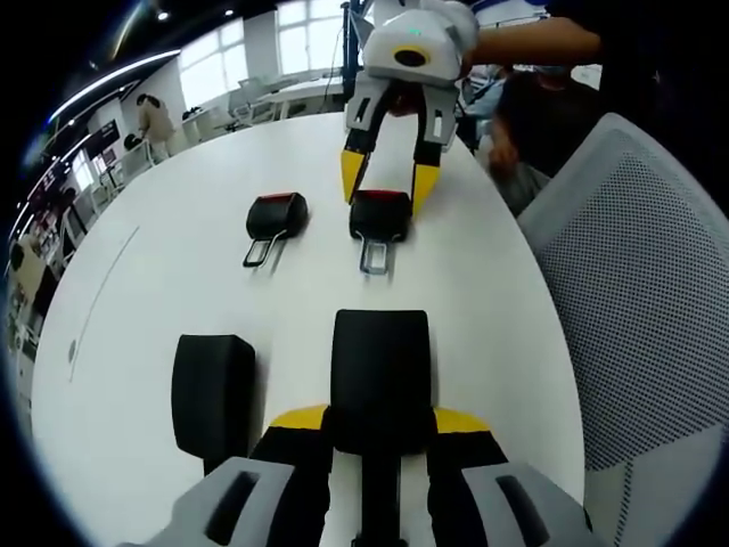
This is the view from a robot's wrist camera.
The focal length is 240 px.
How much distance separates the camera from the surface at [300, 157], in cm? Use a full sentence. The surface at [300, 157] has a depth from the camera of 31.8 cm.
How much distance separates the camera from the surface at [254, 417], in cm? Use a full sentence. The surface at [254, 417] has a depth from the camera of 12.2 cm.
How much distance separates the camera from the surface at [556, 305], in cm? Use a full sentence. The surface at [556, 305] has a depth from the camera of 19.9 cm.
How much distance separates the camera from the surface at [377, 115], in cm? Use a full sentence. The surface at [377, 115] has a depth from the camera of 17.8 cm.
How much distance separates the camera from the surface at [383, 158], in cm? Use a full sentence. The surface at [383, 158] has a depth from the camera of 30.3 cm.
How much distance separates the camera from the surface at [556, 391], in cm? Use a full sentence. The surface at [556, 391] has a depth from the camera of 12.7 cm.
